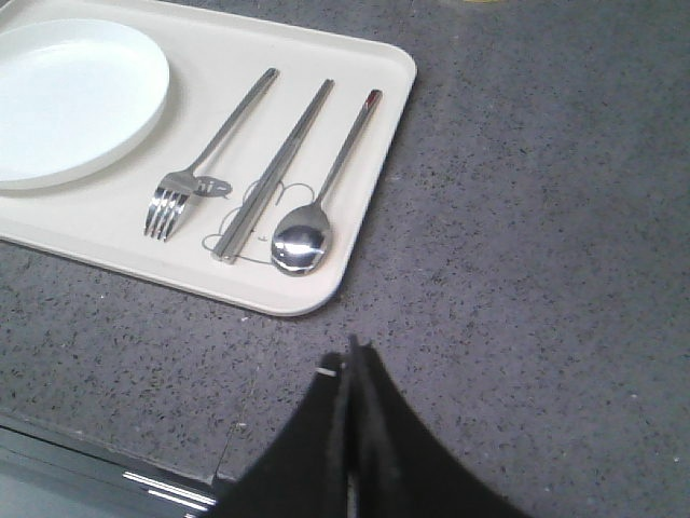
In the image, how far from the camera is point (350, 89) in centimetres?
43.5

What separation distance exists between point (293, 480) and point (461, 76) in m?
0.428

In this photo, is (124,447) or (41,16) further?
(41,16)

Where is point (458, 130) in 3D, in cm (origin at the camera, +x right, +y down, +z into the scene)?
(9.0, -8.9, 40.8)

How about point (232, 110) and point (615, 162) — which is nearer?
point (615, 162)

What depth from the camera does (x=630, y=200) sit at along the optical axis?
36.7 cm

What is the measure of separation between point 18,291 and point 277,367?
0.169 meters

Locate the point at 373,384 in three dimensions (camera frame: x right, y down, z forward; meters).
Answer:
(0.006, 0.025, 0.096)

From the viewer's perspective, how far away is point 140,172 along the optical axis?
382mm

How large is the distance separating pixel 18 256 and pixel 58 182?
0.183 ft

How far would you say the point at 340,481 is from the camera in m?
0.069

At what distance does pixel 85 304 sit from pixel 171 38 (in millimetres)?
263

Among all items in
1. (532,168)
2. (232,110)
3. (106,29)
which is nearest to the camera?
(532,168)

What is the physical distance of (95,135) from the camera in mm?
399

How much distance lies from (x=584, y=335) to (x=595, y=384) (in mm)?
30

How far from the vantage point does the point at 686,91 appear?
0.433 metres

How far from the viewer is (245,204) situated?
1.180 feet

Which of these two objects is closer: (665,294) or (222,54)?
(665,294)

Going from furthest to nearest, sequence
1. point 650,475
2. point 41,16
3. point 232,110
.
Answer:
point 41,16 > point 232,110 > point 650,475

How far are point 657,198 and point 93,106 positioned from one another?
0.420 meters

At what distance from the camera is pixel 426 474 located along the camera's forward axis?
7.0 cm

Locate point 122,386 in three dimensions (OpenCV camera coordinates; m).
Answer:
(-0.121, 0.078, 0.296)

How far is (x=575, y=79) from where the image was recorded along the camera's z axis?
442 mm
